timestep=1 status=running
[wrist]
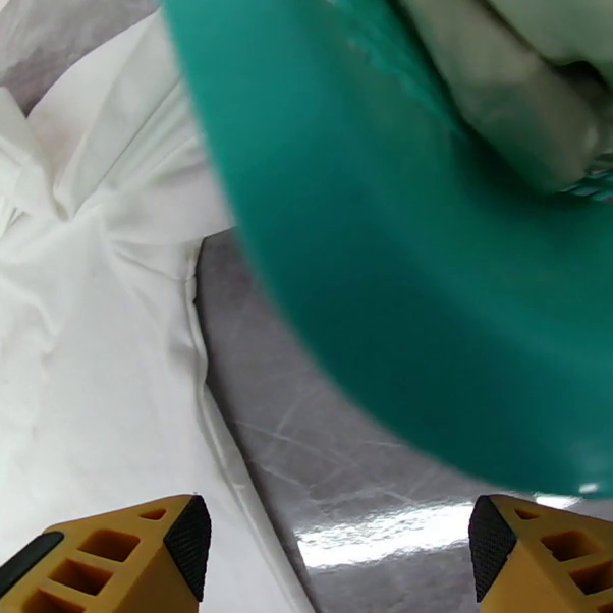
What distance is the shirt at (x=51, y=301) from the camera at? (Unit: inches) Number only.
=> 7.1
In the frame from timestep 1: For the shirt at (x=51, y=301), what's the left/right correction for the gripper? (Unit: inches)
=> left: 5.8
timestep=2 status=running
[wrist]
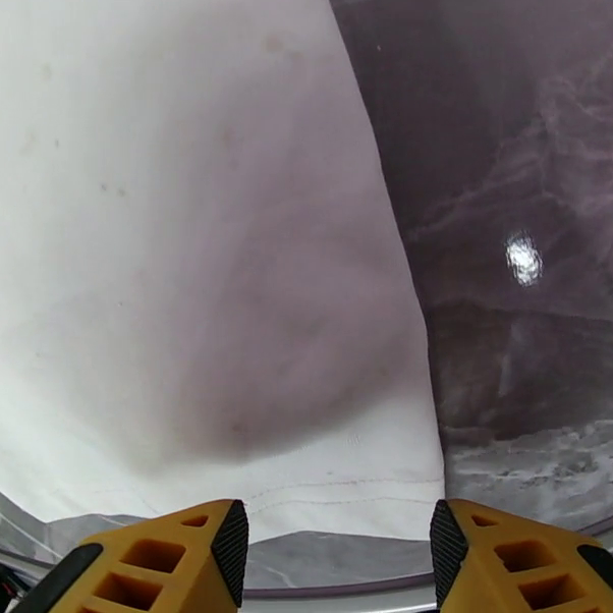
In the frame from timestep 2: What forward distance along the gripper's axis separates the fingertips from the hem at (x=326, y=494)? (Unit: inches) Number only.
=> 0.8
